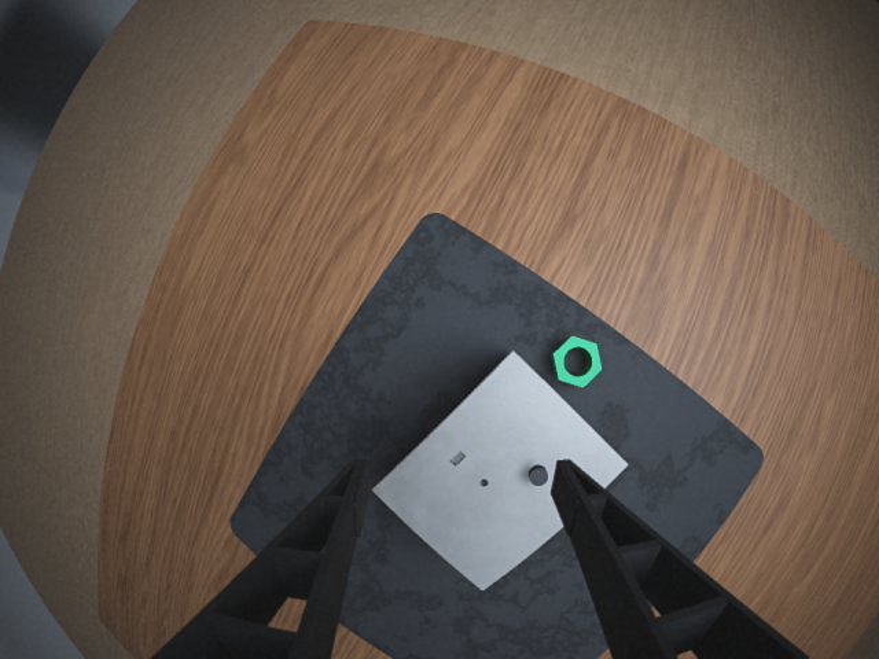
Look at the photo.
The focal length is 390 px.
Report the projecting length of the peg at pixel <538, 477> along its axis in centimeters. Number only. 0.7
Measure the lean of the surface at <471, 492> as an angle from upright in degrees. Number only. 90
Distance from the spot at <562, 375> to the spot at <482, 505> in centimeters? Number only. 10.6
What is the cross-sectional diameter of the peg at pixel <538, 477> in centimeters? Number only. 1.0
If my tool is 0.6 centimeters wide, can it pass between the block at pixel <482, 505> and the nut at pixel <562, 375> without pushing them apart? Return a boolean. True
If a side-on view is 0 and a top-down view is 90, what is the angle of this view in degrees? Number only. 80
